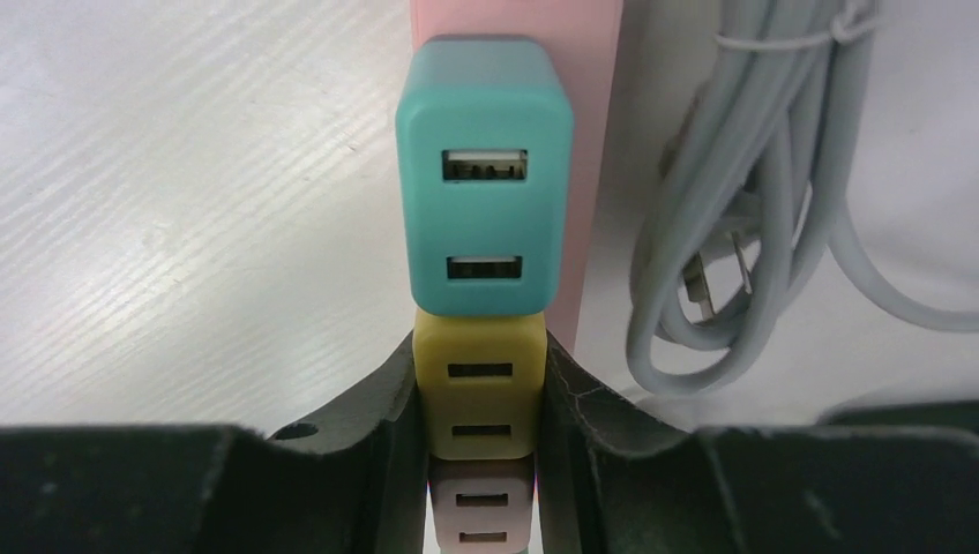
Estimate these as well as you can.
To fit around the teal plug at column 484, row 124, the fingers should spread 2.6 cm.
Measured along its longest side, the teal plug at column 484, row 124 is about 5.0 cm.
A grasp on the yellow plug at column 480, row 354 requires a jaw opening of about 2.5 cm.
